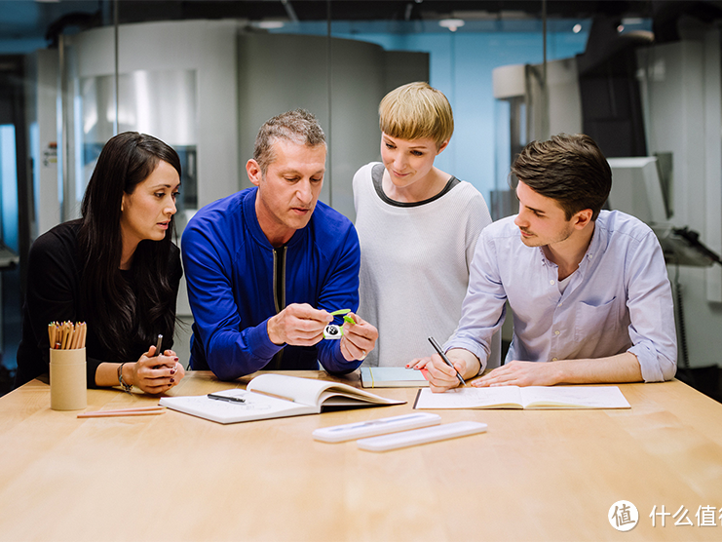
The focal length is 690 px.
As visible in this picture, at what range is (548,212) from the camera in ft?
7.05

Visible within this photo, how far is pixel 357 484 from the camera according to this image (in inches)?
49.6

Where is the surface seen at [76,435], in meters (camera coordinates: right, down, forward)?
(-0.65, 0.37, 1.54)

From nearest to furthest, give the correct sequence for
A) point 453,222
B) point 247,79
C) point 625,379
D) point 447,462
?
point 447,462, point 625,379, point 453,222, point 247,79

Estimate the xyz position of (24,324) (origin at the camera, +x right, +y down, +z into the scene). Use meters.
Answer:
(-1.09, 0.17, 2.18)

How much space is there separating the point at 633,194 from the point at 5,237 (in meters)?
4.23

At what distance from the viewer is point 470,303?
2316 millimetres

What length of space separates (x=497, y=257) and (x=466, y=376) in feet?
1.46

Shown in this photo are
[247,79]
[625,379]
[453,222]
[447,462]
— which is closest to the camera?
[447,462]

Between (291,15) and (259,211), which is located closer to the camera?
(259,211)

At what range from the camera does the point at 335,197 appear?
184 inches

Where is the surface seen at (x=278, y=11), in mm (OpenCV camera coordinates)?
(-554, -1735, 4580)

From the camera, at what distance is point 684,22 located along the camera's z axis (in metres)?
4.63

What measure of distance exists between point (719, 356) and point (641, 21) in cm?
229

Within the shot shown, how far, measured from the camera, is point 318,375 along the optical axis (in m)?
2.18

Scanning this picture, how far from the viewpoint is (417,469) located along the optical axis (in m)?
1.34

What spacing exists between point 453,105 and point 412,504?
12.3 ft

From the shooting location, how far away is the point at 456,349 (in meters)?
2.17

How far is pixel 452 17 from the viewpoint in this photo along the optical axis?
463 centimetres

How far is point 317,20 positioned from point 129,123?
1.44 metres

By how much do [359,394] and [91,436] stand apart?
658mm

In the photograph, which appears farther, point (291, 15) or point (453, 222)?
point (291, 15)

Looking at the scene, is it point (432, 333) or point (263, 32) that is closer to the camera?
point (432, 333)
